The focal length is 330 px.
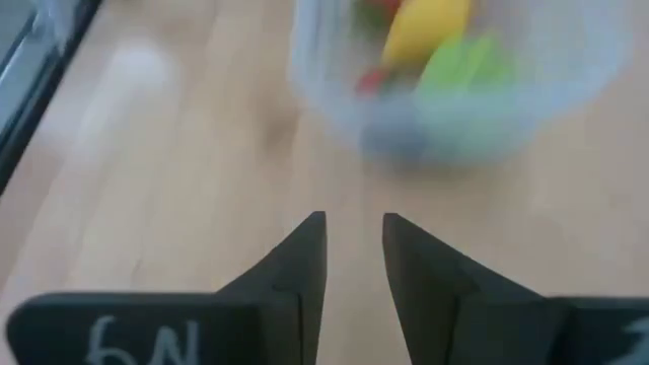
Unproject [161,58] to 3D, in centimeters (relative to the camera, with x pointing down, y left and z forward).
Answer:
(-11.1, 14.6, 29.4)

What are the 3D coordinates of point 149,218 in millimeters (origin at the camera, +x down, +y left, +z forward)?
(26, 118, 220)

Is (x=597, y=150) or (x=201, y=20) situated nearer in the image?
(x=597, y=150)

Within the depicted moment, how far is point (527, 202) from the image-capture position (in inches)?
7.28

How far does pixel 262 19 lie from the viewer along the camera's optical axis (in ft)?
0.96

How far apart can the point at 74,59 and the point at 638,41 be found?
465 millimetres

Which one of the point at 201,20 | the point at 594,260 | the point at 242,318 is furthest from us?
the point at 201,20

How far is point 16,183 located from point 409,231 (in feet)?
1.03

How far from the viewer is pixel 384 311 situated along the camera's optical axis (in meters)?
0.17

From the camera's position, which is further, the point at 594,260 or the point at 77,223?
the point at 77,223

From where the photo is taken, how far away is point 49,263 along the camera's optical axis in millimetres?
215

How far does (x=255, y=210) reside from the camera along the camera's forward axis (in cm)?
20.6

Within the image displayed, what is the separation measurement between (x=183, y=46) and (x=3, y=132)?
0.540 ft

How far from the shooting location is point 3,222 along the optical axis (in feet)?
0.79

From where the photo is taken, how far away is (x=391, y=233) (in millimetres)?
91

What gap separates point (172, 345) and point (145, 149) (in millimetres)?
248

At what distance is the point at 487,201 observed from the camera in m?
0.19

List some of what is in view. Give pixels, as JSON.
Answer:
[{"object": "tupperware", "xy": [456, 71]}]
